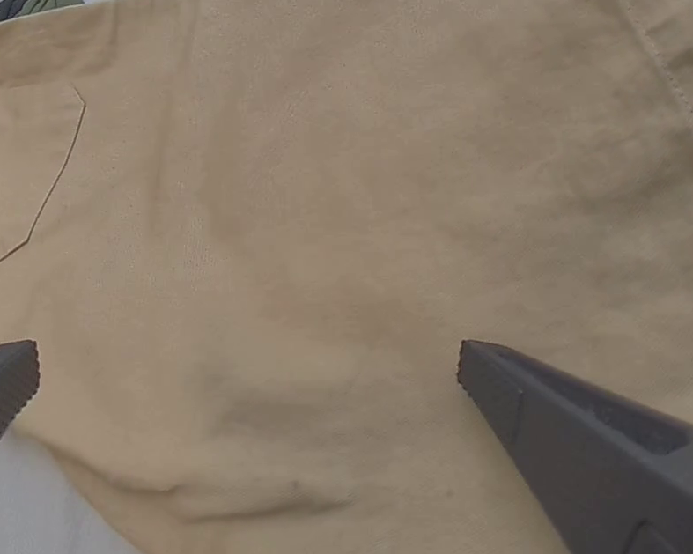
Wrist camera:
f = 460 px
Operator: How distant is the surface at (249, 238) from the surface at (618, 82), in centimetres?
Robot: 12.3 cm
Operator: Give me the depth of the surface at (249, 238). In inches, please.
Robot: 6.1 in
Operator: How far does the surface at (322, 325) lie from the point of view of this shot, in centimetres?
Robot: 13.6 cm
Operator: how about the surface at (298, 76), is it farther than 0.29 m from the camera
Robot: no
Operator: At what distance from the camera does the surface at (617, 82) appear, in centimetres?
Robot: 11.1 cm
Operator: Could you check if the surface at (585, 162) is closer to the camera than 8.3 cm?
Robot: no
